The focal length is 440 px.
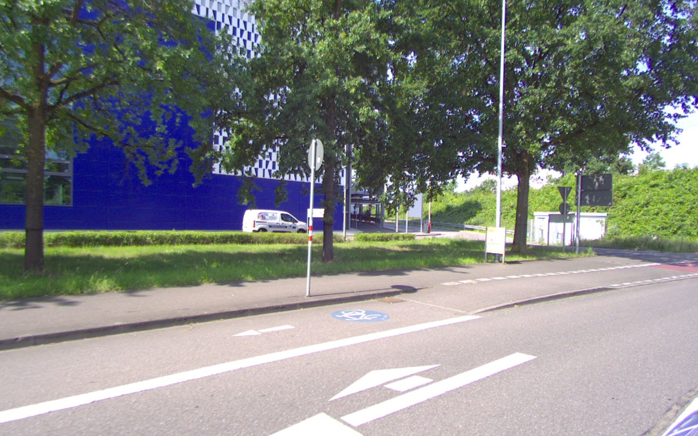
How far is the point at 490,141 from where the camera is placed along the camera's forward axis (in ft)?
60.9

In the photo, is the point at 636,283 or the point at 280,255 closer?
the point at 636,283

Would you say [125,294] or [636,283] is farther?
[636,283]

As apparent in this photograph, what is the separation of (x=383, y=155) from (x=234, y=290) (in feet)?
41.9

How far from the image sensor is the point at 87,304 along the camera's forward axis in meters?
6.71

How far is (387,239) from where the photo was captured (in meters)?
29.5

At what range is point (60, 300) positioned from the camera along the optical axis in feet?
23.0

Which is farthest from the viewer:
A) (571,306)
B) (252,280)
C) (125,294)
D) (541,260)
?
(541,260)

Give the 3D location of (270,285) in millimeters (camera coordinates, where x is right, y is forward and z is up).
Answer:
(-1707, 9356, -1394)

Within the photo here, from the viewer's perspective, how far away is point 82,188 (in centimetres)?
2910

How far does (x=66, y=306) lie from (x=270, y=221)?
2008cm

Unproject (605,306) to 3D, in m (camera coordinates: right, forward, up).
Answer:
(5.00, 8.89, -1.66)

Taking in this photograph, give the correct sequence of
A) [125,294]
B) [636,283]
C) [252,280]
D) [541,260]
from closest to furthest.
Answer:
1. [125,294]
2. [252,280]
3. [636,283]
4. [541,260]

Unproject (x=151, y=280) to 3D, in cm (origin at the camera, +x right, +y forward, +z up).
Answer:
(-402, 866, -123)

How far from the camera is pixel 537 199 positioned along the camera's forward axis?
58.1 metres

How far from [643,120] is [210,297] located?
19845 mm

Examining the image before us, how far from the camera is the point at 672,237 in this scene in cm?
3166

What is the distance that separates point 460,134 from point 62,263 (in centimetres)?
1588

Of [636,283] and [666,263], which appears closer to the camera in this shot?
[636,283]

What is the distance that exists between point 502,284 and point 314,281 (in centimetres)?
454

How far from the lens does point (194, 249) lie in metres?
18.0

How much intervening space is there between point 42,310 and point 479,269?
36.9ft

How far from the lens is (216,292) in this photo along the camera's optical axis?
8344 millimetres
